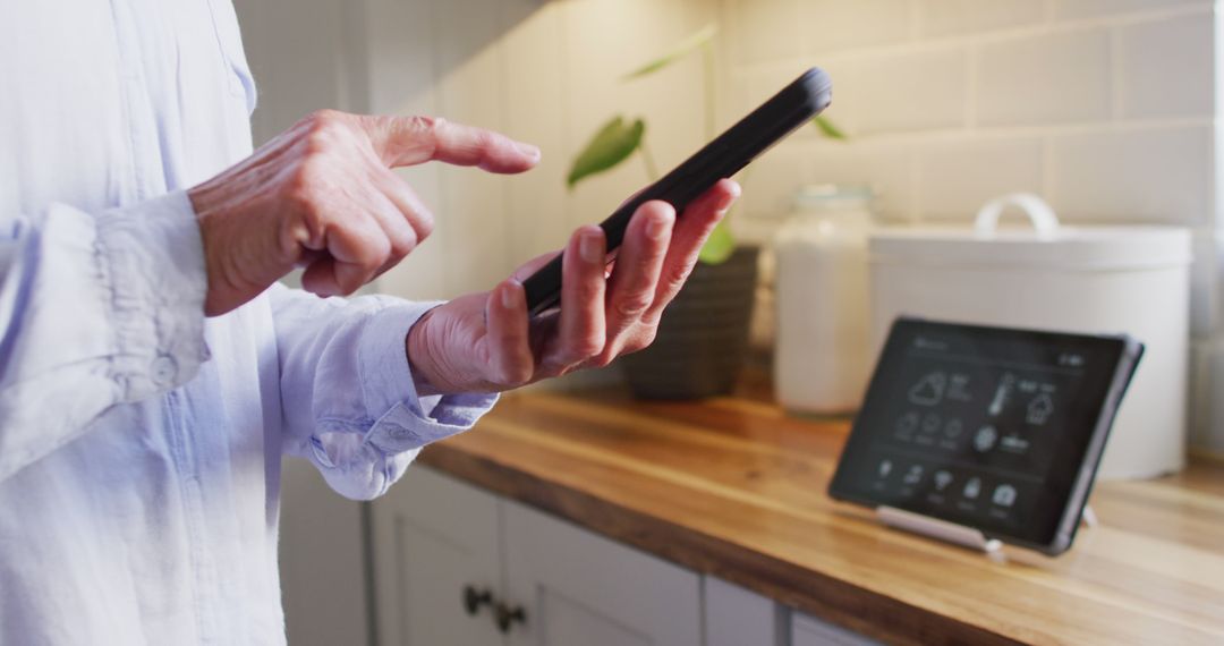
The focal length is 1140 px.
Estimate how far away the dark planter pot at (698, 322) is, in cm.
140.2
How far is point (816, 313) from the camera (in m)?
1.263
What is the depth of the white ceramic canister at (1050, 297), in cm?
100.7
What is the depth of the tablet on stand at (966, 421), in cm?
90.5
